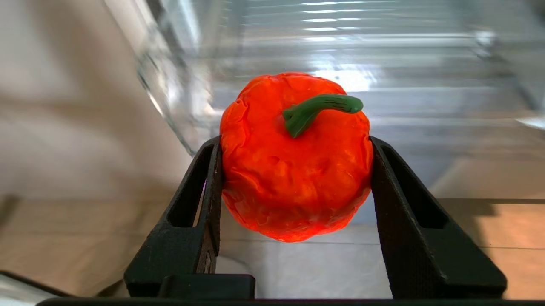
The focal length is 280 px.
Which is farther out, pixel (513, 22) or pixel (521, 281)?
pixel (521, 281)
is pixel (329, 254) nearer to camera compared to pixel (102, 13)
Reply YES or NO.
NO
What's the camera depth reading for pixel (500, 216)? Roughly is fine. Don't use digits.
forty inches
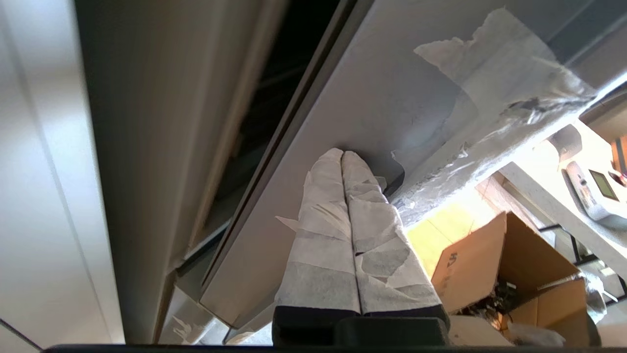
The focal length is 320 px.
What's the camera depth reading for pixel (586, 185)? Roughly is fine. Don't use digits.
twenty-five inches
